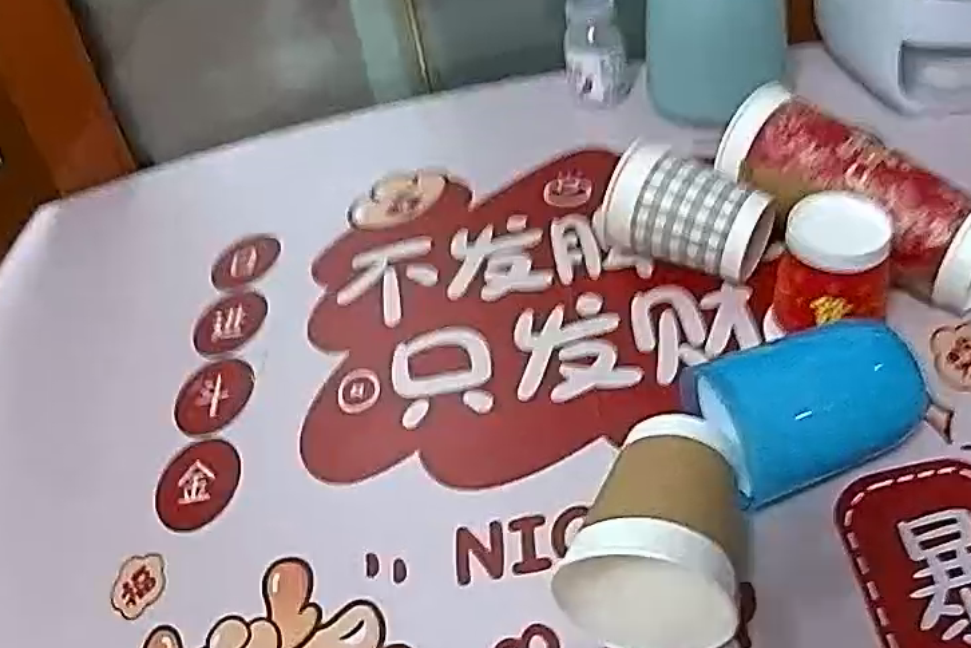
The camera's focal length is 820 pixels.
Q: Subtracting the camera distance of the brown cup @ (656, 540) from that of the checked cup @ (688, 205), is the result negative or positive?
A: positive
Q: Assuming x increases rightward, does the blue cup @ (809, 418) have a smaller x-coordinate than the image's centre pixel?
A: no
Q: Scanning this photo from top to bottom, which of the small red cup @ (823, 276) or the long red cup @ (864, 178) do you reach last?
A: the small red cup
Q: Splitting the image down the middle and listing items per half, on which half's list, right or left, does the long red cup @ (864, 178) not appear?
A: left
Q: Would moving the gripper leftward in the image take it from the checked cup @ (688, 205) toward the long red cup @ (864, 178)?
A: no
